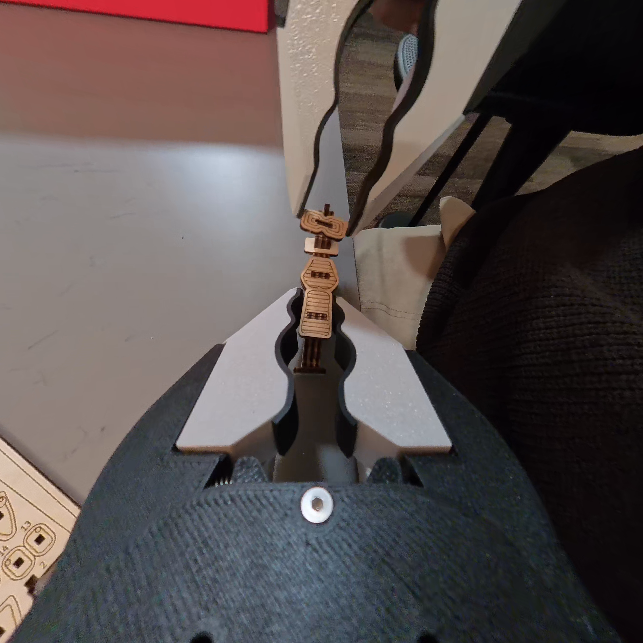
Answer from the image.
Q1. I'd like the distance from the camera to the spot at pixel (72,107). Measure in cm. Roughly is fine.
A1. Estimated at 19 centimeters.

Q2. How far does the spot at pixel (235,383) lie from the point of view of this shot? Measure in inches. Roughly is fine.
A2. 3 inches.

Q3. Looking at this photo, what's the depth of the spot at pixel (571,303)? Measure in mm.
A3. It's about 137 millimeters away.

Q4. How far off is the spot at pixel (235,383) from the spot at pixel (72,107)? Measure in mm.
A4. Roughly 258 millimeters in a straight line.

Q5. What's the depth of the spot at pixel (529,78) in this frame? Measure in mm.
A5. The camera is 212 millimeters from the spot at pixel (529,78).

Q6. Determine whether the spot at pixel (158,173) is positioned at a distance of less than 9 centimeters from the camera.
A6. No.

